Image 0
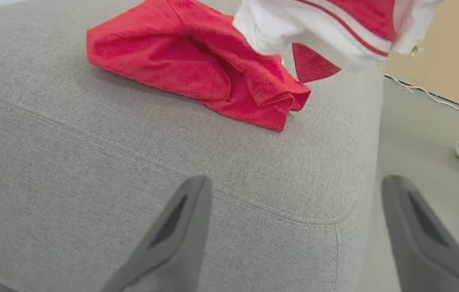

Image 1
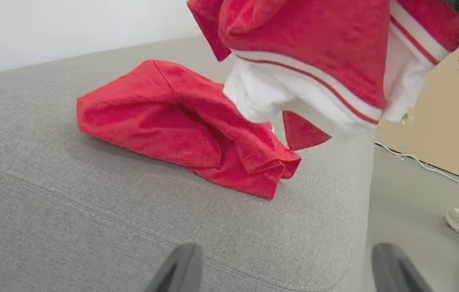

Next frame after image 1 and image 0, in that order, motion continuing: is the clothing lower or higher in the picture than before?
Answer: higher
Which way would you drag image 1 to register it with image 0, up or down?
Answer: up
